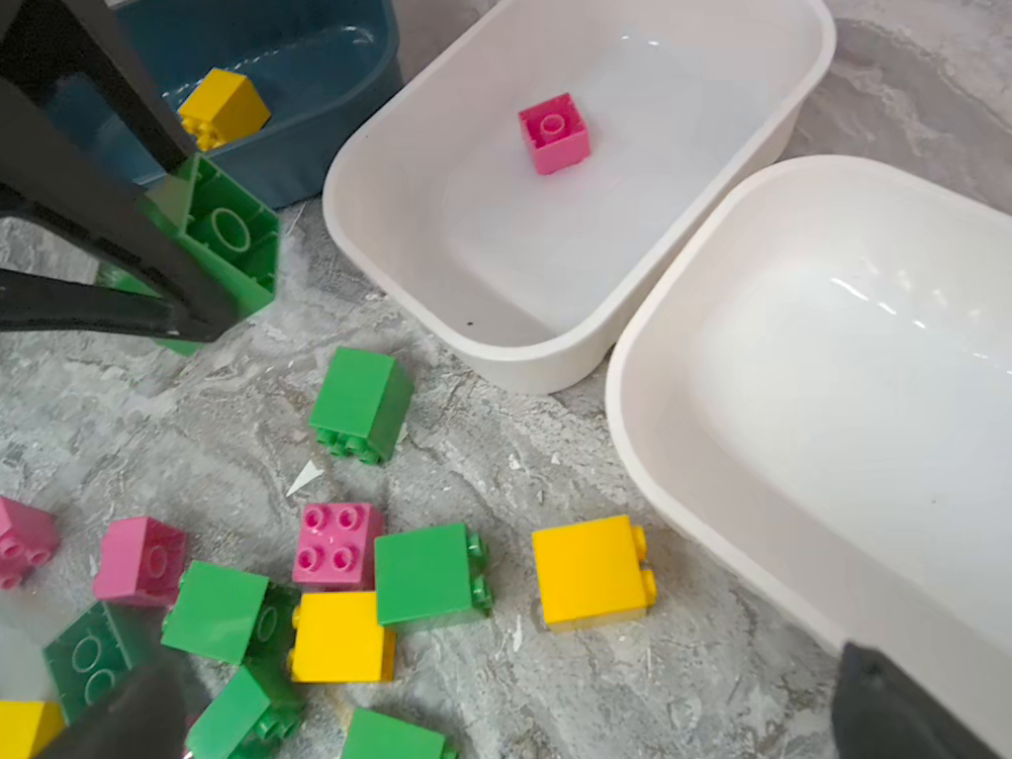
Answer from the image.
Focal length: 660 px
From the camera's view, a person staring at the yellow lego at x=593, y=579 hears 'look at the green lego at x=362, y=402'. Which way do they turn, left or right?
Left
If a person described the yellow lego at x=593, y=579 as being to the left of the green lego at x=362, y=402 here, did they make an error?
Yes
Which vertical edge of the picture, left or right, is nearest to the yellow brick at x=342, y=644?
Left
